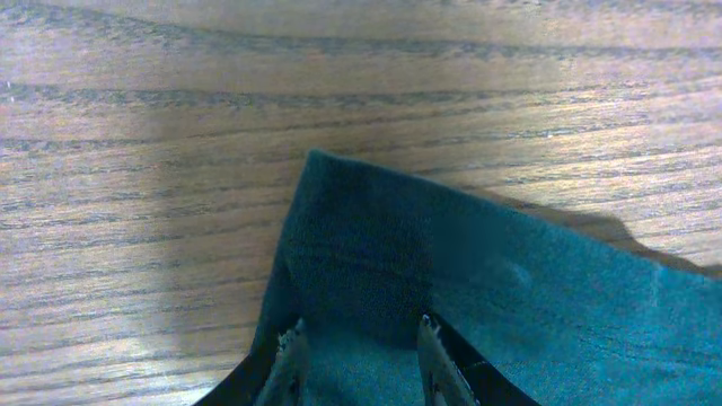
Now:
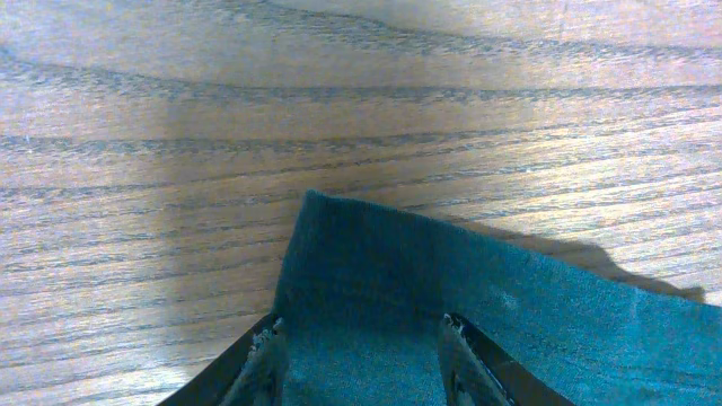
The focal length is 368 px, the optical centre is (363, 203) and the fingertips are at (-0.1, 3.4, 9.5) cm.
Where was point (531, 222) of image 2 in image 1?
[551, 191]
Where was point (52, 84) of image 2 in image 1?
[35, 24]
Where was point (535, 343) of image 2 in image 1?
[547, 319]
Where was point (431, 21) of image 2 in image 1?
out of view
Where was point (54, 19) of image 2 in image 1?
out of view
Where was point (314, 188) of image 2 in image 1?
[318, 148]
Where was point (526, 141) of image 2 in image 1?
[549, 103]
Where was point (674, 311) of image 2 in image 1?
[695, 289]
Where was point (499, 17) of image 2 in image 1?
out of view
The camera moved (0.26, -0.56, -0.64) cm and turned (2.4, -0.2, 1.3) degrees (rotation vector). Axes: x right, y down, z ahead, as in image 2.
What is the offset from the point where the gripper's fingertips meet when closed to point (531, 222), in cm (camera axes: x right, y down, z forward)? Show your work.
In image 1: (551, 191)
Lens distortion: small
Corrected for the turn = (551, 191) rotated by (-2.4, 0.2, -1.3) degrees = (552, 202)
Disparity in x = 552 - 531 = 21 px
Pixels from centre = 552 - 363 = 189 px
Depth = (focal length × move right - pixels from centre × move ahead) / disparity = (368 × 0.26 - 189 × (-0.64)) / 21 = (95.68 - (-120.96)) / 21 = 216.64 / 21 = 10.3 cm
Right of the camera = (x - centre x) × depth / focal length = (531 - 363) × 10.3 / 368 = 4.7 cm
Down from the camera = (y - centre y) × depth / focal length = (222 - 203) × 10.3 / 368 = 0.5 cm
Offset = (right, down, depth) - fingertips = (4.7, 0.5, 10.3) - (-0.1, 3.4, 9.5) = (4.8, -2.9, 0.8) cm
Between the fingers? no
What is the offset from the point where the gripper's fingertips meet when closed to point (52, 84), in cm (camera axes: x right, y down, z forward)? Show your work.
In image 1: (35, 24)
Lens distortion: small
Corrected for the turn = (35, 24) rotated by (-2.4, 0.2, -1.3) degrees = (40, 50)
Disparity in y = 50 - 84 = -34 px
Pixels from centre = 50 - 203 = -153 px
Depth = (focal length × move down - pixels from centre × move ahead) / disparity = (368 × (-0.56) - (-153) × (-0.64)) / (-34) = (-206.08 - 97.92) / (-34) = -304 / (-34) = 8.9 cm
Right of the camera ≈ -7.7 cm
Down from the camera ≈ -3.0 cm
Offset = (right, down, depth) - fingertips = (-7.7, -3.0, 8.9) - (-0.1, 3.4, 9.5) = (-7.6, -6.4, -0.6) cm
Between the fingers? no
